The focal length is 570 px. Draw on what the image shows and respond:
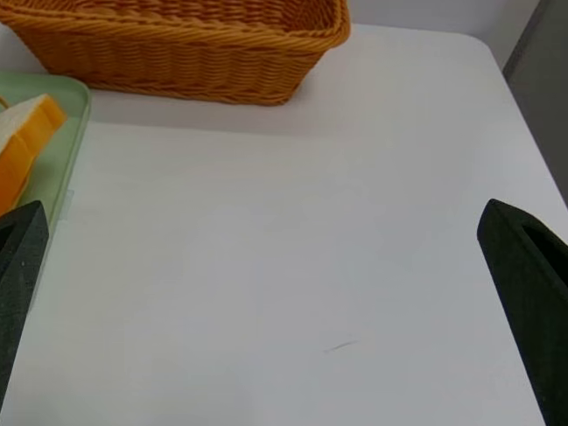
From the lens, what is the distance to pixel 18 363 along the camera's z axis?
318 millimetres

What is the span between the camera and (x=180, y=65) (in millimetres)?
476

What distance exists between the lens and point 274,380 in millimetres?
341

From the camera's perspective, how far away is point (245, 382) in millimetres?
337

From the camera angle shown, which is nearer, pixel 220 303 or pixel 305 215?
pixel 220 303

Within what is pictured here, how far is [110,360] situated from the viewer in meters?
0.331

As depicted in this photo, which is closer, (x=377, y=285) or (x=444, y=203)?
(x=377, y=285)

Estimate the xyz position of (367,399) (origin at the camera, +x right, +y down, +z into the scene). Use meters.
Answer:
(0.049, 0.112, 0.344)

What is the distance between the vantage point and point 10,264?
9.1 cm

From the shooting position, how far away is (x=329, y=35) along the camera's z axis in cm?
45.4

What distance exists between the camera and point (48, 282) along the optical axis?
36.0 centimetres

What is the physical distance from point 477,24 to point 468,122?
0.169m

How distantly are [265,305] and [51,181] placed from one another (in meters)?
0.191

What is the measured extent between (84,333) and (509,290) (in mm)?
289

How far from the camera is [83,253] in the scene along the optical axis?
0.381 m

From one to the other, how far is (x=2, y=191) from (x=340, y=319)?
0.738 ft

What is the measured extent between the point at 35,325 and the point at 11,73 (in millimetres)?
260

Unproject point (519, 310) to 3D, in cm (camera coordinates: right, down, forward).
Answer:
(4.2, 1.8, 10.7)

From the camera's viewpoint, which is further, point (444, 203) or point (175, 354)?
point (444, 203)

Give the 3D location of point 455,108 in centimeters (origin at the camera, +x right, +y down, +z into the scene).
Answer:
(15.9, -9.8, 56.7)

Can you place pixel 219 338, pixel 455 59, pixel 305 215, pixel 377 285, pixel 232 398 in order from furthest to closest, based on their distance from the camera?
pixel 455 59 > pixel 305 215 > pixel 377 285 > pixel 219 338 > pixel 232 398

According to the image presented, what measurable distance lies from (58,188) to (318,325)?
21.8cm

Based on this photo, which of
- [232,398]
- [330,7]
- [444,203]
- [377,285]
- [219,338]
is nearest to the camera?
[232,398]
